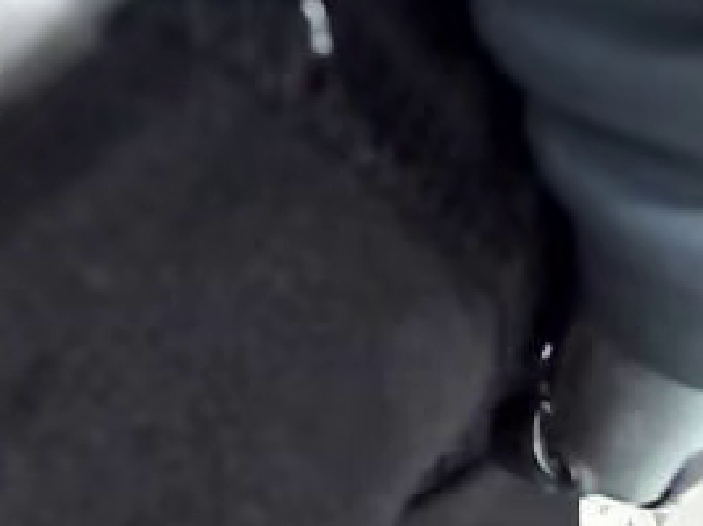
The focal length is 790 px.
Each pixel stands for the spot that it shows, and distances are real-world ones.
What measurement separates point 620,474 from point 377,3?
5.6 centimetres

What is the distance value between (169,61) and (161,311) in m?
0.019

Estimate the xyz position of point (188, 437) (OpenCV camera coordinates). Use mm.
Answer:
(-13, 14, 61)

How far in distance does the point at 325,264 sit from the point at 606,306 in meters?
0.026

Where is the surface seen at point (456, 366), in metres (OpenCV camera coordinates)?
(0.010, 0.010, 0.072)

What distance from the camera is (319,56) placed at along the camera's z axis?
6.5 cm

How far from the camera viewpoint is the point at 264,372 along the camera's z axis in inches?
2.55

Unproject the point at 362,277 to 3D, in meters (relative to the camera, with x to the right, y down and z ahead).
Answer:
(0.001, 0.001, 0.069)

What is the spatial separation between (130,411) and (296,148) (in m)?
0.025

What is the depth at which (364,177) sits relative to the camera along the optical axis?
0.069m

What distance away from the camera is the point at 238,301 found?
0.064 m

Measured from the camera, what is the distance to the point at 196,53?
0.205ft

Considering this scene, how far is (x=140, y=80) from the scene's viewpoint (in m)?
0.061

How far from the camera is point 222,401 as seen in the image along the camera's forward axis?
63 mm

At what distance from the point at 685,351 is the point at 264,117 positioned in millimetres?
42

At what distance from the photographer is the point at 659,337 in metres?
0.071

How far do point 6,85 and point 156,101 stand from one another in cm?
1.1

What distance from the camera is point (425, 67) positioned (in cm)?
6.7
